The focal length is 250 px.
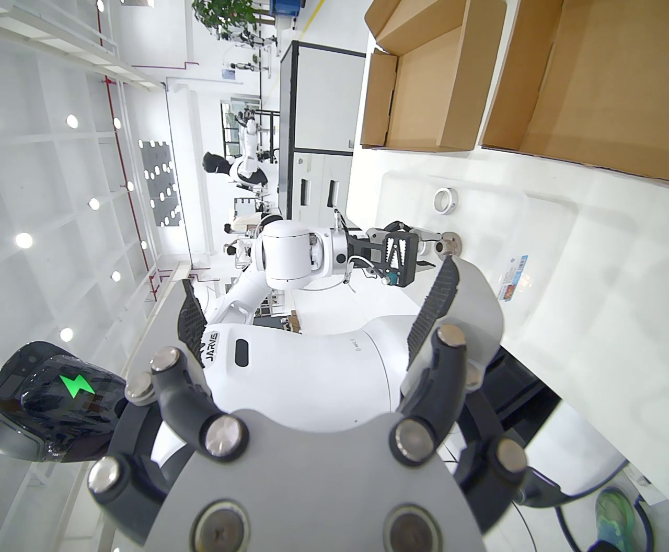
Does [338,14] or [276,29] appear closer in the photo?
[338,14]

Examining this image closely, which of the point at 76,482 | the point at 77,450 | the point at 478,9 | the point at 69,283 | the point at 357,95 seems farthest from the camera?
the point at 69,283

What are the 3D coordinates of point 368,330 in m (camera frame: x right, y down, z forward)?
(0.106, 0.143, 0.564)

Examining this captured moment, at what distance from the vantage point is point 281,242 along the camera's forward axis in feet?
1.230

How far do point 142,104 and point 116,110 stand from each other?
0.479 m

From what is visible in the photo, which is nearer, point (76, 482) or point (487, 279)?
point (487, 279)

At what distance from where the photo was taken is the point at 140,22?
4091mm

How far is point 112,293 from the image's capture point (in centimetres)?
464.0

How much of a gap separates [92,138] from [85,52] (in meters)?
1.336

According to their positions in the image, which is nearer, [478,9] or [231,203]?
[478,9]

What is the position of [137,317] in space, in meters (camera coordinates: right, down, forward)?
(-3.936, 1.077, 5.378)

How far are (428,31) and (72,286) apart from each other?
5219 millimetres

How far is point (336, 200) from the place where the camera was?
1.170 metres

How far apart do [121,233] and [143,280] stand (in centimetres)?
118.5

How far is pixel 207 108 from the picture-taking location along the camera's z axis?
4935 mm

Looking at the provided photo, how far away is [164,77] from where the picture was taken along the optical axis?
459.8 cm

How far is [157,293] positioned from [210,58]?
5.234 metres

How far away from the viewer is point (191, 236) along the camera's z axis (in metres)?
5.926

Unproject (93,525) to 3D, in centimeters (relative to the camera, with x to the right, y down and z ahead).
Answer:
(-264.6, 304.0, 261.1)

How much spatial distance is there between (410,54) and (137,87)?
6.354 meters

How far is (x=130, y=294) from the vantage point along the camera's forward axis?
17.020 feet

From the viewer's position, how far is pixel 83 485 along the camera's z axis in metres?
2.872

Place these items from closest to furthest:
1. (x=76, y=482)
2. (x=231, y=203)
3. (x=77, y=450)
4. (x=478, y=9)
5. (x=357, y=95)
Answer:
(x=478, y=9), (x=77, y=450), (x=357, y=95), (x=76, y=482), (x=231, y=203)
